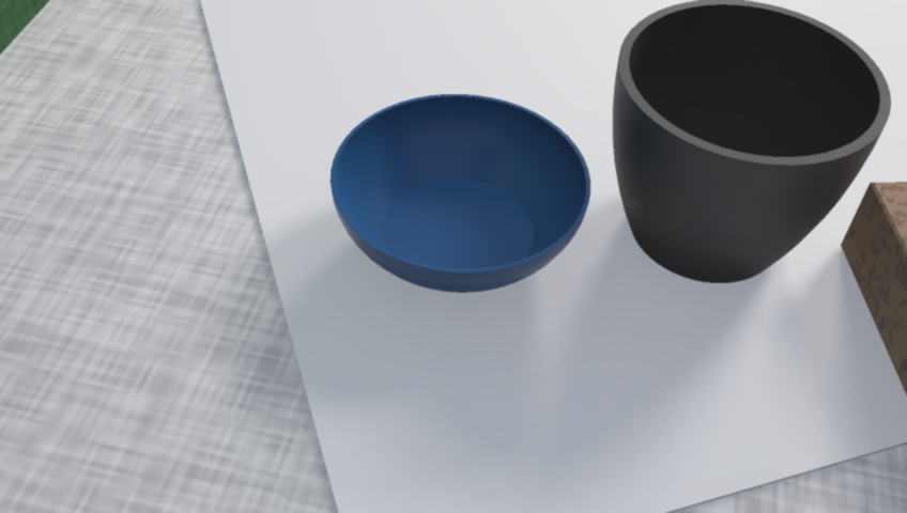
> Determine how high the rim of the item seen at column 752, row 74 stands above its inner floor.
roughly 7 cm
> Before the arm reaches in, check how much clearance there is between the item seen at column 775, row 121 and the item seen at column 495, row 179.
roughly 1 cm
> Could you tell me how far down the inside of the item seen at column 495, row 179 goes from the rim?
roughly 3 cm
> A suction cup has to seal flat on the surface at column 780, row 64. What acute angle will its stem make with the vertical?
roughly 84°
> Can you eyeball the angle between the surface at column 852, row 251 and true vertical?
roughly 0°
